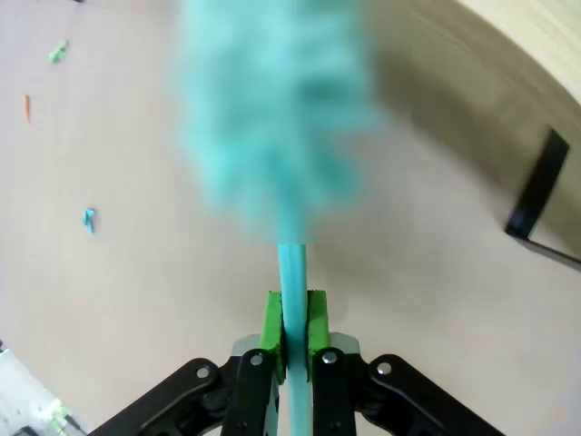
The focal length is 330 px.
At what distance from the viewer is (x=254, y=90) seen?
3.68 inches

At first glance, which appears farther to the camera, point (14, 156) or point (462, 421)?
point (14, 156)

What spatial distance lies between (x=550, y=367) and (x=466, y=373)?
8.8 cm

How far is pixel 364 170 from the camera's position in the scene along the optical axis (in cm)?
19.9

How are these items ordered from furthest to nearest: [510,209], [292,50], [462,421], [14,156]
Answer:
[14,156], [510,209], [292,50], [462,421]

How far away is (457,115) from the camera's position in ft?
0.604

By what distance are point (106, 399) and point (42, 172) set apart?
0.760 feet

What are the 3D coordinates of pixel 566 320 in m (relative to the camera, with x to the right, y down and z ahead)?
(0.222, 0.078, 0.189)

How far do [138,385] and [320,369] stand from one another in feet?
0.786

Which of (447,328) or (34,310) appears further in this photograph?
(34,310)

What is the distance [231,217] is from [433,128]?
0.470ft

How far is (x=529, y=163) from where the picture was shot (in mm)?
180

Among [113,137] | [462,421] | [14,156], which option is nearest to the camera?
[462,421]

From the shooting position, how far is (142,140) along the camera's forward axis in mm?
217

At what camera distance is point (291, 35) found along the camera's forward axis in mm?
89

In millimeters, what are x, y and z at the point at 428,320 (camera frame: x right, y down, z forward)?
(95, 66, 206)

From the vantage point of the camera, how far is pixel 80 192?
232mm

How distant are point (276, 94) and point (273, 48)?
1.5 cm

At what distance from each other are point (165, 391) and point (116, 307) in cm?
19.4

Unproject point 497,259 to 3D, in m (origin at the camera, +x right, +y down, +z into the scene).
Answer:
(0.141, 0.024, 0.193)

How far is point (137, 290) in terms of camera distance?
0.236m

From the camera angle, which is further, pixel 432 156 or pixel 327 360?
pixel 432 156

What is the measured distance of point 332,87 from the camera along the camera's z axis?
9.4cm
